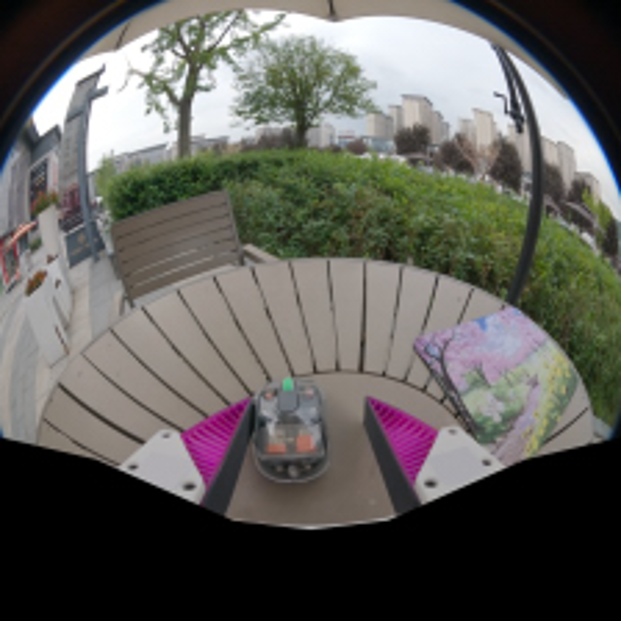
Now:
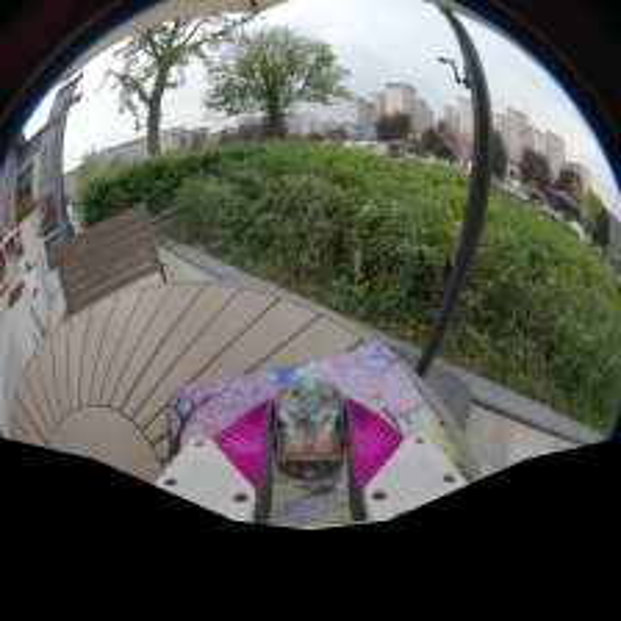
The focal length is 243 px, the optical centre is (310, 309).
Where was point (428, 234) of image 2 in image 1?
[475, 244]
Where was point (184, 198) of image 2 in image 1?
hidden
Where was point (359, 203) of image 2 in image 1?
[408, 214]
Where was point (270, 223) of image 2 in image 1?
[320, 228]
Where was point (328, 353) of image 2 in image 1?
[493, 311]
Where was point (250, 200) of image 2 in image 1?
[296, 206]
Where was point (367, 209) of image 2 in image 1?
[421, 219]
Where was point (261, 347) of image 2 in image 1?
[455, 307]
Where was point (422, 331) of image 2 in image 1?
hidden
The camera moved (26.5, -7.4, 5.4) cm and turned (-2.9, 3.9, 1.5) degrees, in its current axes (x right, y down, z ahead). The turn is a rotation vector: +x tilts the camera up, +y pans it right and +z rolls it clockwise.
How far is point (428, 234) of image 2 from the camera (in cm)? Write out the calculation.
Same point in image 1: (475, 244)
Lens distortion: too large to triangulate
Estimated depth ~ 116.2 cm
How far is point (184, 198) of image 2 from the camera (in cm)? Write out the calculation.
Same point in image 1: hidden, so can't triangulate
Estimated depth ~ 230.1 cm
